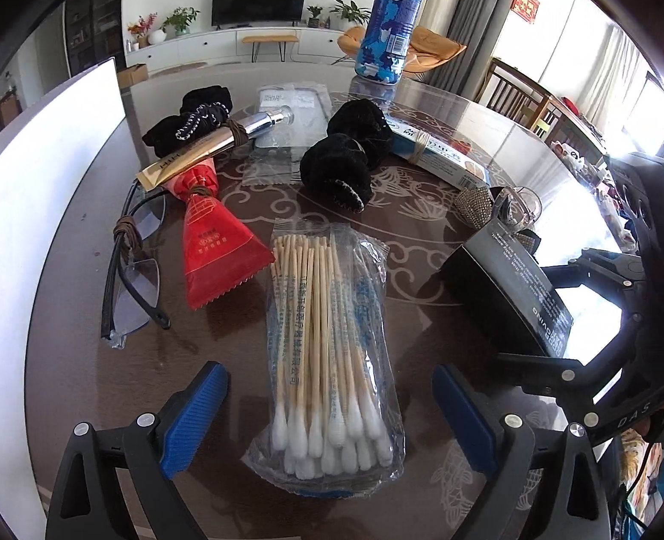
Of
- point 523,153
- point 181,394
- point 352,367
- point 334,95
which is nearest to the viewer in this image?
point 181,394

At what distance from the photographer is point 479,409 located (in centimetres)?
7.1

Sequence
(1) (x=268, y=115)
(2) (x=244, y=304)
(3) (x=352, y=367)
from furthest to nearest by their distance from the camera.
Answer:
1. (1) (x=268, y=115)
2. (2) (x=244, y=304)
3. (3) (x=352, y=367)

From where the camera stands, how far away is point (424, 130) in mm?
293

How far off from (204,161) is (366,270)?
13.4 cm

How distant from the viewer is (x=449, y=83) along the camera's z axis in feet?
6.225

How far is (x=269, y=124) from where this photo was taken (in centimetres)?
19.2

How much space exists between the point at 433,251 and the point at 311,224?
86 millimetres

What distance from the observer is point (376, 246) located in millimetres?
162

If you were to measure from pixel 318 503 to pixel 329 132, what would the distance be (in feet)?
0.749

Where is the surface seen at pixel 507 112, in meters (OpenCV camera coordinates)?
(1.526, -1.418, 1.607)

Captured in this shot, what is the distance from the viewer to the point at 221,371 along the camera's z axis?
103 mm

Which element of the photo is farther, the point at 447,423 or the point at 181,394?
the point at 447,423

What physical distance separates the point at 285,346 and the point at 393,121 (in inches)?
9.12

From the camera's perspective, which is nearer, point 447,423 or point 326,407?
point 326,407

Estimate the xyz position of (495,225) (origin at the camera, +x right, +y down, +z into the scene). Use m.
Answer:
(0.111, -0.032, 0.153)

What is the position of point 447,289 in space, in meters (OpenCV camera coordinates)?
(0.076, 0.012, 0.160)

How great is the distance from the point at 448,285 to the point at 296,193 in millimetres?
123

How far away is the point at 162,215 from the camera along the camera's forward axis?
0.154 m

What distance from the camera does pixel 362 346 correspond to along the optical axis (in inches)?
4.40

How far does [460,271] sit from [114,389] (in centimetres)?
20.7

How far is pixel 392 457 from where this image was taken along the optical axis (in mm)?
83

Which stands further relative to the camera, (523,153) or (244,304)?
(523,153)
